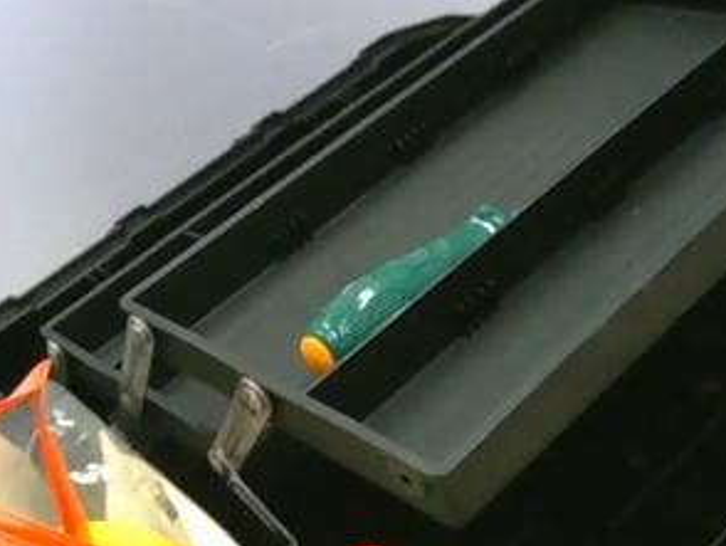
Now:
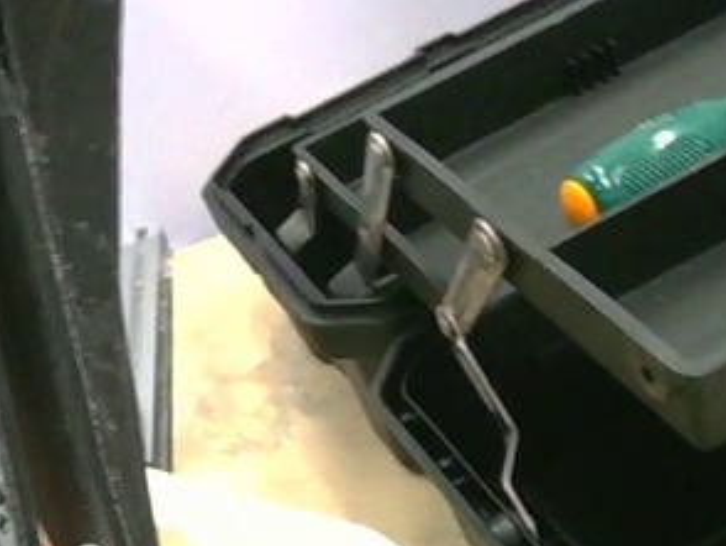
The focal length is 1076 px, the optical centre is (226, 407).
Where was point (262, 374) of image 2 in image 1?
hidden
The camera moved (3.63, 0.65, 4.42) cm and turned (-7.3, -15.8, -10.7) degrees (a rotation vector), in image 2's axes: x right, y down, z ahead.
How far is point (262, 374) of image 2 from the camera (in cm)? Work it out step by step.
In image 1: hidden, so can't triangulate
Depth by eye ~ 61.0 cm
